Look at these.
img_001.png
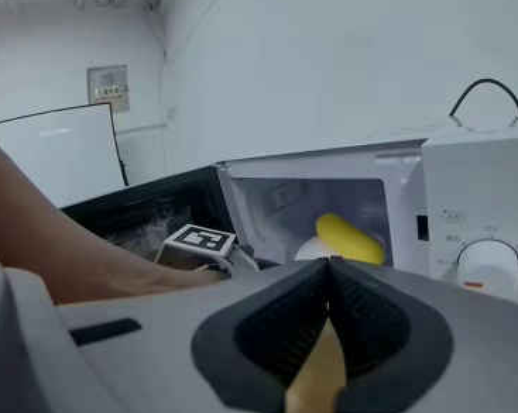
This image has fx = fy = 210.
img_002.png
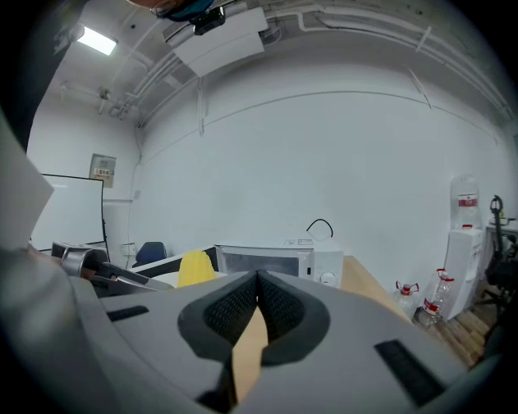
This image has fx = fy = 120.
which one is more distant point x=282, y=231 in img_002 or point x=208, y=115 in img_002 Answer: point x=208, y=115 in img_002
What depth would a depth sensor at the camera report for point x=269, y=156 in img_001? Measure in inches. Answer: 10.2
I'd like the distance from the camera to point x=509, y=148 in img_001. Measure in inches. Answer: 2.0
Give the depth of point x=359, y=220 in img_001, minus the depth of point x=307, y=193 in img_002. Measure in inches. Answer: -13.6
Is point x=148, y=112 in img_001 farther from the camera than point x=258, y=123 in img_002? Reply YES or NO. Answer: YES
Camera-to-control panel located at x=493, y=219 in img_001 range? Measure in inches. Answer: 2.8
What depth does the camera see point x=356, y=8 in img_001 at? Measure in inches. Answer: 17.7
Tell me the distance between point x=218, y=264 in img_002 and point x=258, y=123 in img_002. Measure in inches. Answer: 41.5
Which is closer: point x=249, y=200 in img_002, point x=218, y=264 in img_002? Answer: point x=218, y=264 in img_002
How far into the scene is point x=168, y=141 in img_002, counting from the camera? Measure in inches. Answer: 51.7
